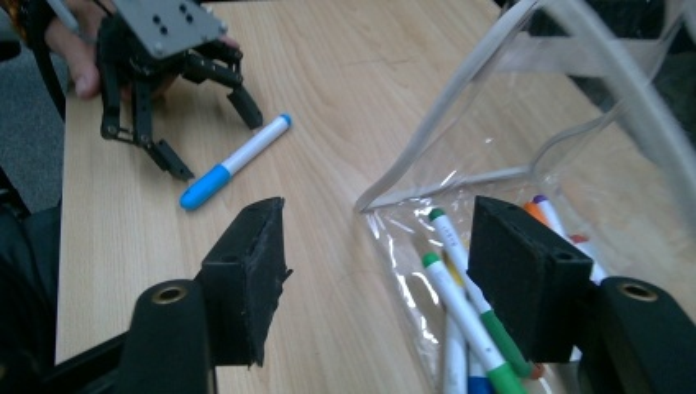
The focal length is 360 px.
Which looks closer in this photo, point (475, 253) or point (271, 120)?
point (475, 253)

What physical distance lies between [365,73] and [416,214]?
19.9 centimetres

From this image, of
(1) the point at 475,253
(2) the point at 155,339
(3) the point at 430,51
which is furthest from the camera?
(3) the point at 430,51

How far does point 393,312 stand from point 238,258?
0.747ft

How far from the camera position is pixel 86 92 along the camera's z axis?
0.883ft

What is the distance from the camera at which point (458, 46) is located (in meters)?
0.49

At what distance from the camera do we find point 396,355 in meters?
0.26

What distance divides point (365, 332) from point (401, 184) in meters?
0.14

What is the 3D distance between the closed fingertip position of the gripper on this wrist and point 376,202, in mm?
208

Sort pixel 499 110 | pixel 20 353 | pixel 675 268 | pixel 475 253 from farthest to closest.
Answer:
pixel 499 110, pixel 675 268, pixel 20 353, pixel 475 253

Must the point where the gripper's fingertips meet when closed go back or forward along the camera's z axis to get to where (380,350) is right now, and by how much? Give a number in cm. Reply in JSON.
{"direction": "forward", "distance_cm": 14.6}

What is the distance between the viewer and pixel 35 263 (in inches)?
12.44

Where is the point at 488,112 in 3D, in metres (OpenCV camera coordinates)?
(0.168, -0.101, 0.424)

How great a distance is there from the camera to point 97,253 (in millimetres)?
266

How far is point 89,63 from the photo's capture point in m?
0.27

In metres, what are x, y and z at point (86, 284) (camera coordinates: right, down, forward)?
(-0.187, 0.063, 0.253)

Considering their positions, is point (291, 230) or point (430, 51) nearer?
point (291, 230)

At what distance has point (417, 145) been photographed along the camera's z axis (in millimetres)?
232

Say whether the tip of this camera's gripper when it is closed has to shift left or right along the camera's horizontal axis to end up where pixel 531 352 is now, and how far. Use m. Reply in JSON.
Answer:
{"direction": "right", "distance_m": 0.030}

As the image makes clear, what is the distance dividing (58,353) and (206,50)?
0.26m

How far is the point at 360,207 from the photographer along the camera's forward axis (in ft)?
1.04

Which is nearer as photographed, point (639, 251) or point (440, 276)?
point (440, 276)

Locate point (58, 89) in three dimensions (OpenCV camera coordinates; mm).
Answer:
(-277, -103, 340)

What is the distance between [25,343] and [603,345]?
369mm

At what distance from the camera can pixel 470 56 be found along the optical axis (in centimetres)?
19.9

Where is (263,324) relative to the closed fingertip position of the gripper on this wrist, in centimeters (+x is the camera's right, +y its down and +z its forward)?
(-2.7, 2.1, -3.5)

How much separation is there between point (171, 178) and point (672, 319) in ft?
1.08
